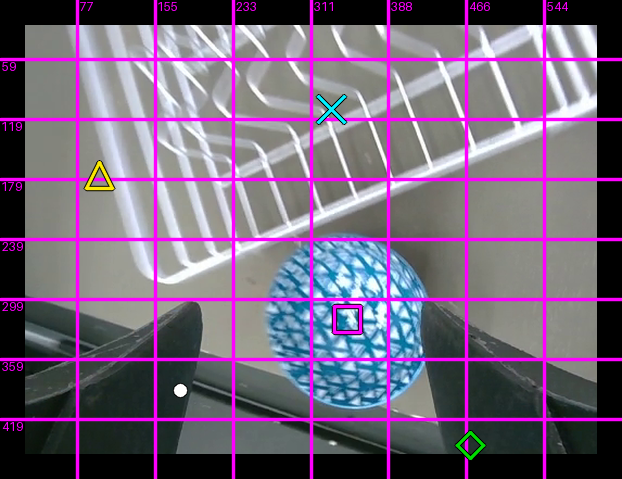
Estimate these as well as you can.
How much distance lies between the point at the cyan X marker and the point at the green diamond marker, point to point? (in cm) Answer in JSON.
{"value_cm": 30.0}
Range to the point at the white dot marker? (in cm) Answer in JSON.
{"value_cm": 12.5}
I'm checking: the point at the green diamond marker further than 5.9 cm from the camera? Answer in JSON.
{"value": true}
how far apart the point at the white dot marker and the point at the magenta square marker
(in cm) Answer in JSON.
{"value_cm": 14.7}
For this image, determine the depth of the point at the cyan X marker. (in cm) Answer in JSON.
{"value_cm": 35.3}
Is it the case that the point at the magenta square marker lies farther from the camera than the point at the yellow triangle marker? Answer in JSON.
{"value": false}
